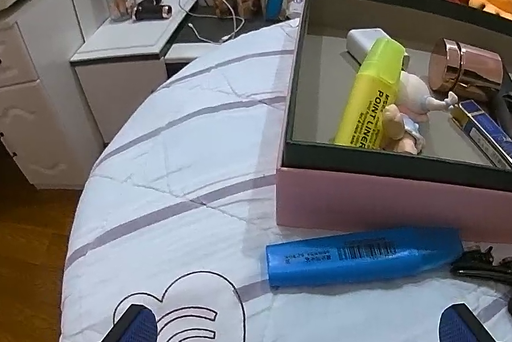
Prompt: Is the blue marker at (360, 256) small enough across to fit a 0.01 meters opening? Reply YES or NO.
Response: NO.

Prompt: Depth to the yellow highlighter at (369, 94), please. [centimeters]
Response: 17.8 centimeters.

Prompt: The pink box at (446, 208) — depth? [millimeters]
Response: 162 millimeters.

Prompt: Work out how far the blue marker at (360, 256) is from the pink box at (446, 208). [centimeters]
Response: 4.9 centimeters.

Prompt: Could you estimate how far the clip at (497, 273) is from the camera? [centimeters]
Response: 17.0 centimeters.

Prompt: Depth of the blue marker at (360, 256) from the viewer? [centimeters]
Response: 16.4 centimeters.

